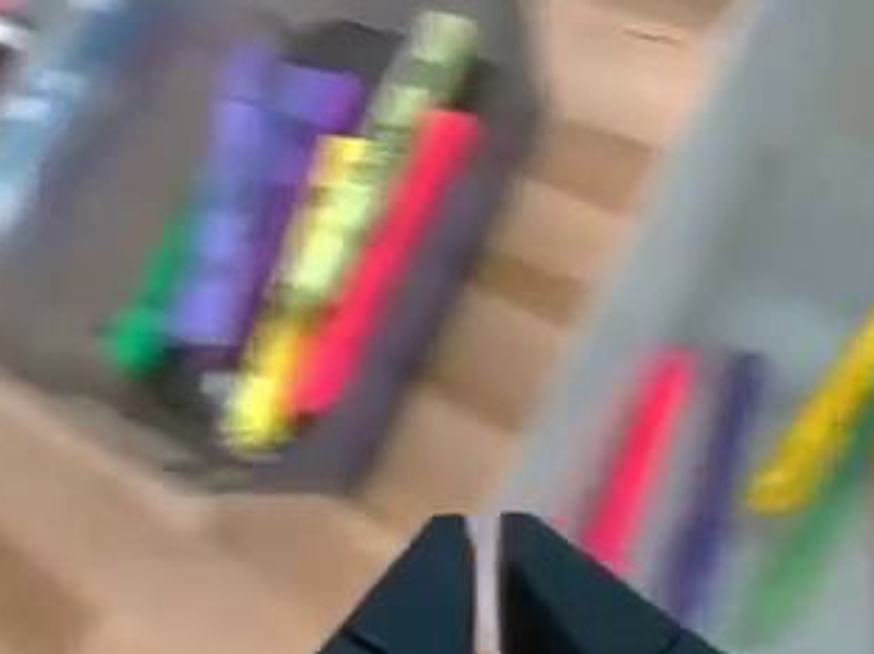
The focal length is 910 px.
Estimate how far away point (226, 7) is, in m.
0.35
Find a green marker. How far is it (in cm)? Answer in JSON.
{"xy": [791, 574], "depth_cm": 27.0}
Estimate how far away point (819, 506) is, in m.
0.27
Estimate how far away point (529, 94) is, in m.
0.33
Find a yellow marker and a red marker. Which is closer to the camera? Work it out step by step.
Yellow marker: pixel (816, 439), depth ≈ 27.1 cm
Red marker: pixel (448, 136), depth ≈ 32.0 cm
Comparison: 27.1 < 32.0
Answer: yellow marker
